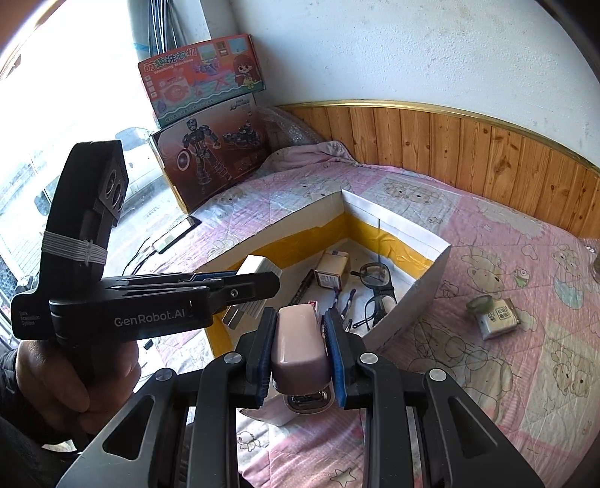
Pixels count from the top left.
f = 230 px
Quick one: how much further out is the spot at pixel (236, 341) than the pink stapler at (299, 347)? Answer: 254 millimetres
Quick one: how much further out is the spot at pixel (429, 176) than the spot at pixel (313, 425)? Answer: 368 millimetres
Quick one: how much further out is the spot at pixel (169, 129) than the spot at pixel (414, 266)? Answer: 262 millimetres
